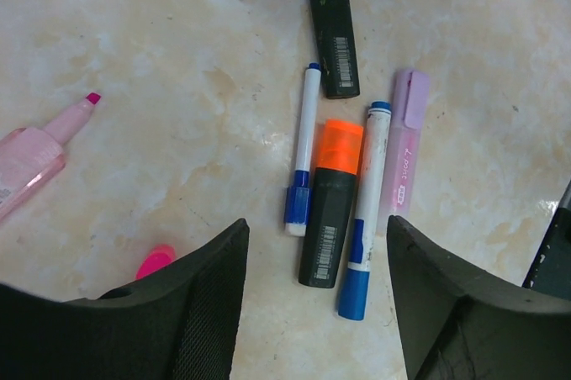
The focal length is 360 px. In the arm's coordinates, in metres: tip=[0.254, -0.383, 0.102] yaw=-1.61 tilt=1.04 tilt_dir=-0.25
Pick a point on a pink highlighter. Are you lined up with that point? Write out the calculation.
Pink highlighter: pixel (11, 171)
Spot straight below the gripper: (276, 226)
Gap right in the image ~ -0.134 m
Gap up in the image ~ 0.025 m
Image right, in the arm's axes = (cos(yaw), sin(yaw)) = (cos(-1.61), sin(-1.61)) = (-0.039, -0.999)
Image up, in the arm's axes = (-sin(yaw), cos(yaw)) = (0.999, -0.039)
Move = gap right * image right + gap up * image up = -0.134 * (-0.039, -0.999) + 0.025 * (0.999, -0.039) = (0.030, 0.133) m
Goal = tip + move = (0.254, -0.383) + (0.030, 0.133) = (0.284, -0.250) m
Length of the move = sqrt(0.030**2 + 0.133**2) = 0.136 m
Lined up (within 0.02 m)? 0.136 >= 0.02, so no
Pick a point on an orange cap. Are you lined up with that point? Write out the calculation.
Orange cap: pixel (340, 144)
Spot straight below the gripper: (276, 226)
Gap right in the image ~ 0.035 m
Gap up in the image ~ 0.050 m
Image right, in the arm's axes = (cos(yaw), sin(yaw)) = (cos(-1.61), sin(-1.61)) = (-0.039, -0.999)
Image up, in the arm's axes = (-sin(yaw), cos(yaw)) = (0.999, -0.039)
Move = gap right * image right + gap up * image up = 0.035 * (-0.039, -0.999) + 0.050 * (0.999, -0.039) = (0.049, -0.037) m
Goal = tip + move = (0.254, -0.383) + (0.049, -0.037) = (0.303, -0.420) m
Length of the move = sqrt(0.049**2 + (-0.037)**2) = 0.061 m
Lined up (within 0.02 m)? 0.061 >= 0.02, so no
